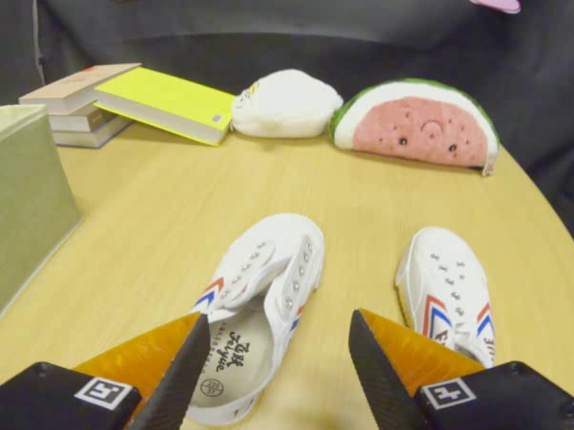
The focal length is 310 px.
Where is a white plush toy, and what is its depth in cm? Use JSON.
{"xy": [285, 106], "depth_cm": 48.6}
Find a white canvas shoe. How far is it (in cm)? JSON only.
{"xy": [441, 277], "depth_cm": 22.4}
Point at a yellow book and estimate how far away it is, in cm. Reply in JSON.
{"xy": [145, 94], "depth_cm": 50.9}
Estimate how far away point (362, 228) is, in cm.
33.6
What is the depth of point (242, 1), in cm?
61.9
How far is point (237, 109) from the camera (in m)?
0.512
